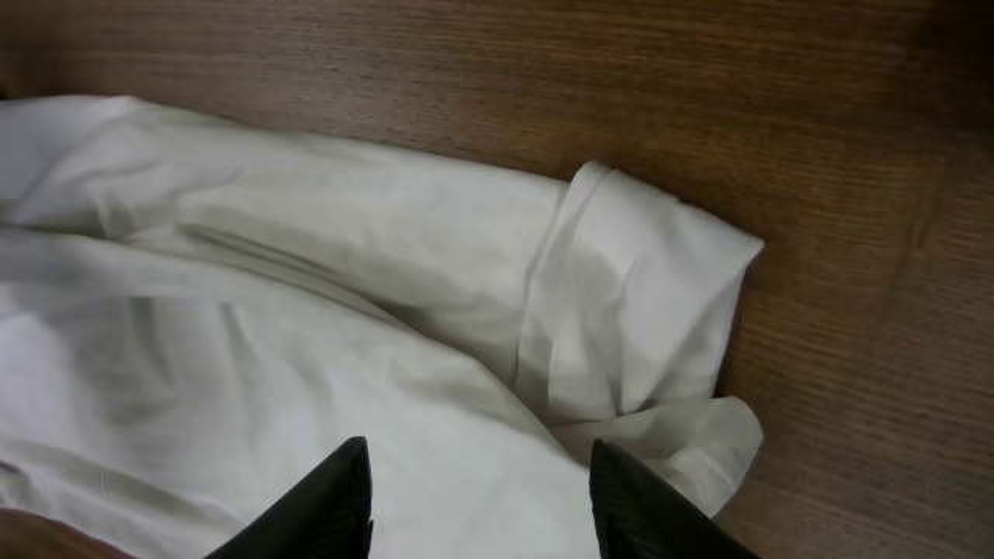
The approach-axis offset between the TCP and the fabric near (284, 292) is 15.3 centimeters.
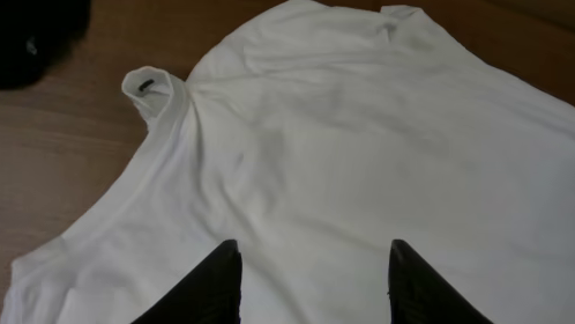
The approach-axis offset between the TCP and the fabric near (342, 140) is 21.1 centimeters.
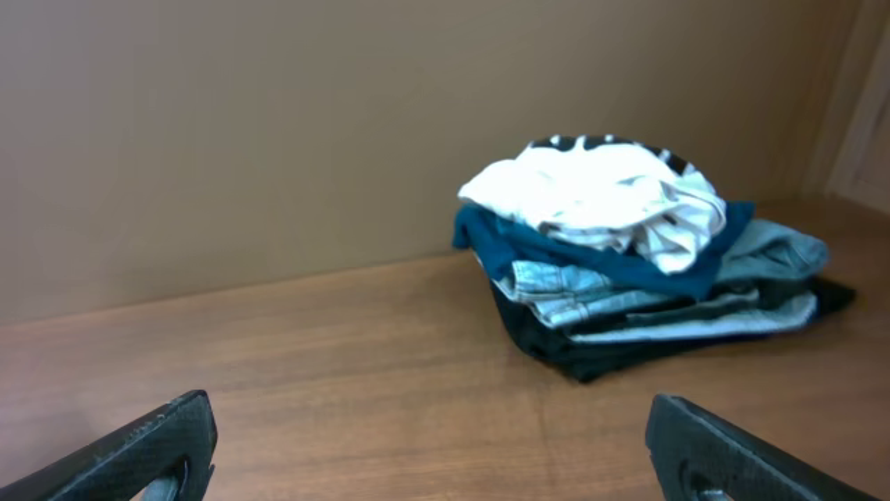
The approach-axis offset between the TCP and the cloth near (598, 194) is 31.2 centimeters.
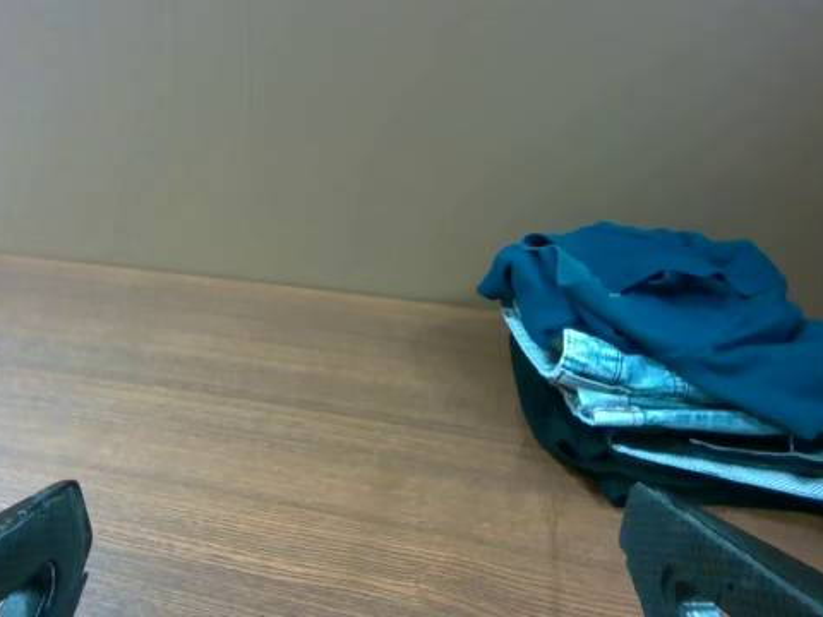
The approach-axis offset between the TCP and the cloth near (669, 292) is 32.0 centimeters.
